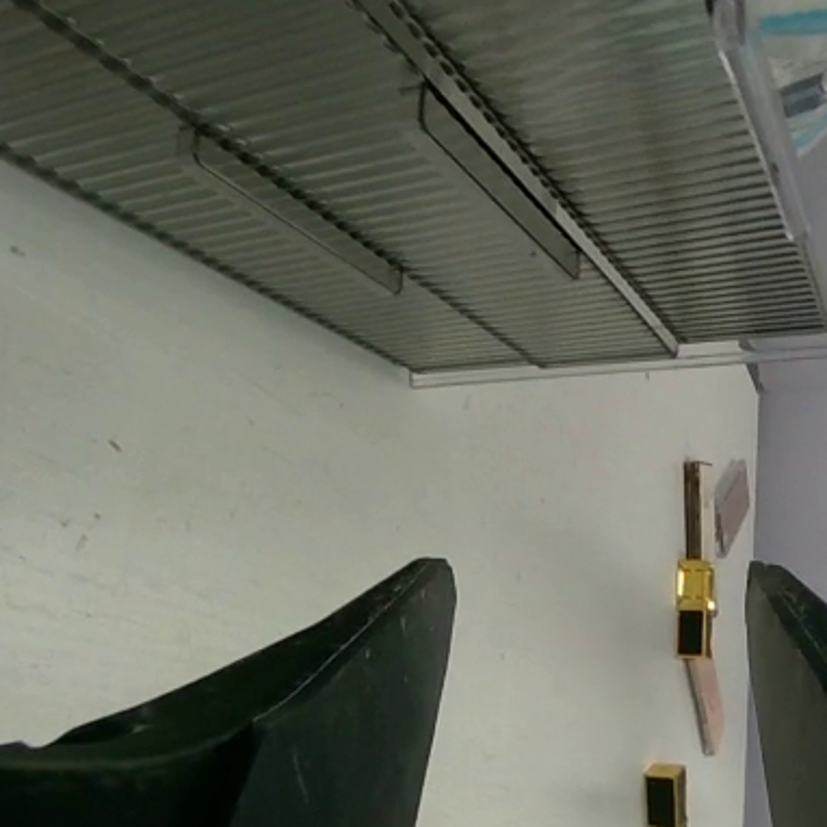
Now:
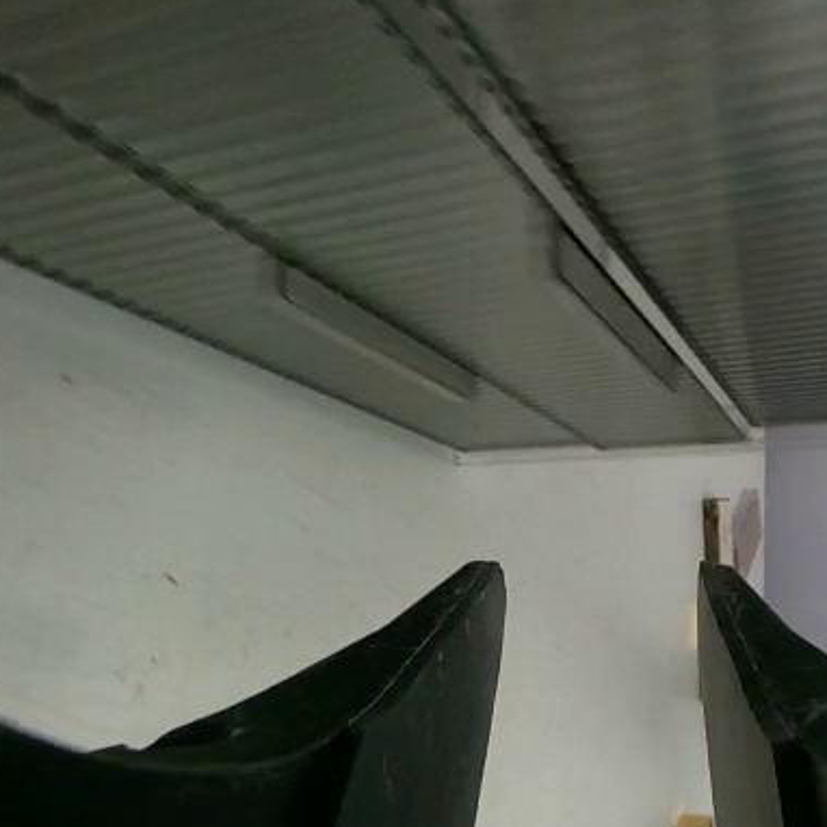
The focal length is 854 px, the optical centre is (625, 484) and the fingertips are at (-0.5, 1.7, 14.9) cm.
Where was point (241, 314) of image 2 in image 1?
[169, 190]
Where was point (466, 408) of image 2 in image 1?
[406, 315]
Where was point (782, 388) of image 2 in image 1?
[698, 299]
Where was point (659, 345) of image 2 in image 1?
[556, 232]
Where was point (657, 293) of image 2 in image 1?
[540, 170]
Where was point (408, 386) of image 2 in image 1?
[344, 286]
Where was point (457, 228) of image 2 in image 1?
[335, 86]
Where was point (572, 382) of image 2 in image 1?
[494, 282]
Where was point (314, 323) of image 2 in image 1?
[236, 198]
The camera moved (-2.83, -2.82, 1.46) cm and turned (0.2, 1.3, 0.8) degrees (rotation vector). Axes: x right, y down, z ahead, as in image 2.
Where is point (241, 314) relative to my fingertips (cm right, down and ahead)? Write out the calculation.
In image 1: (169, 190)
Lens distortion: small
Without the rotation = (169, 190) rotated by (-0.2, -1.3, -0.8) degrees = (140, 196)
Parallax in y = 196 - 314 = -118 px
Pixels from centre = 196 - 484 = -288 px
Depth = (focal length * move down - pixels from centre * move ahead) / parallax = (854 * (-2.82) - (-288) * 1.46) / (-118) = (-2408.28 - (-420.48)) / (-118) = -1987.8 / (-118) = 16.8 cm
Right of the camera = (x - centre x) * depth / focal length = (241 - 625) * 16.8 / 854 = -7.6 cm
Down from the camera = (y - centre y) * depth / focal length = (314 - 484) * 16.8 / 854 = -3.3 cm
From the fingertips = (right, down, depth) - fingertips = (-7.6, -3.3, 16.8) - (-0.5, 1.7, 14.9) = (-7.1, -5.0, 1.9) cm
Would the fingertips close on that exact spot? no
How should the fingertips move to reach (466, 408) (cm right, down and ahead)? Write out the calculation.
In image 1: (406, 315)
Lens distortion: small
Without the rotation = (406, 315) rotated by (-0.2, -1.3, -0.8) degrees = (383, 320)
Parallax in y = 320 - 408 = -88 px
Pixels from centre = 320 - 484 = -164 px
Depth = (focal length * move down - pixels from centre * move ahead) / parallax = (854 * (-2.82) - (-164) * 1.46) / (-88) = (-2408.28 - (-239.44)) / (-88) = -2168.84 / (-88) = 24.6 cm
Right of the camera = (x - centre x) * depth / focal length = (466 - 625) * 24.6 / 854 = -4.6 cm
Down from the camera = (y - centre y) * depth / focal length = (408 - 484) * 24.6 / 854 = -2.2 cm
From the fingertips = (right, down, depth) - fingertips = (-4.6, -2.2, 24.6) - (-0.5, 1.7, 14.9) = (-4.1, -3.9, 9.7) cm
Would the fingertips close on that exact spot? no
